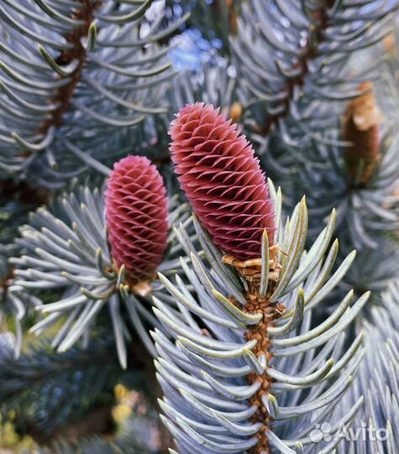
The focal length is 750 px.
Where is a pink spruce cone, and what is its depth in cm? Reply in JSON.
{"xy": [221, 180], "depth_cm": 18.1}
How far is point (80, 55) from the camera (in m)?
0.242
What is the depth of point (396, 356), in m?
0.213
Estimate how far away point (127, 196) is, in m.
0.217
